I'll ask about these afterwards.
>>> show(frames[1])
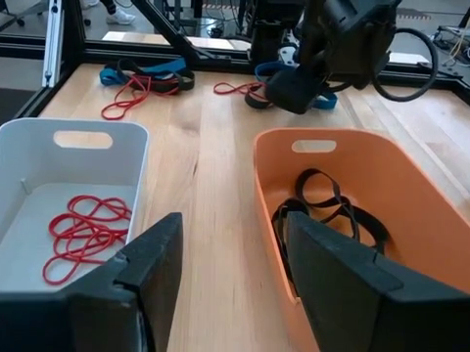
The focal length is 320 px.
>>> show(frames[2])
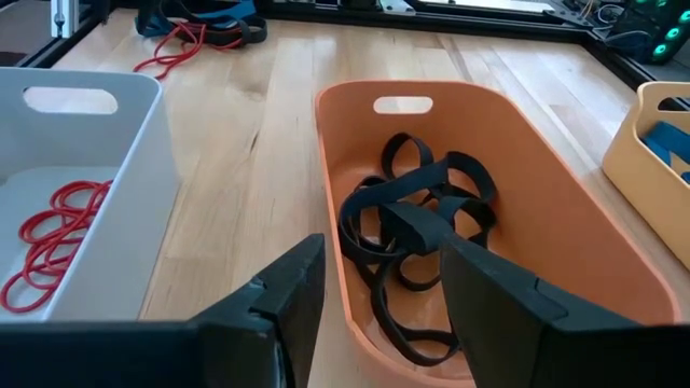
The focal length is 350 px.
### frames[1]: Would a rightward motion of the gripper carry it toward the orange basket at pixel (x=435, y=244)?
yes

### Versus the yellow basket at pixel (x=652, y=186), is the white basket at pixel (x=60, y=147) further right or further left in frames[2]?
left

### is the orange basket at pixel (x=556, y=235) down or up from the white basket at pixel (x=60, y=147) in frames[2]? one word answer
down

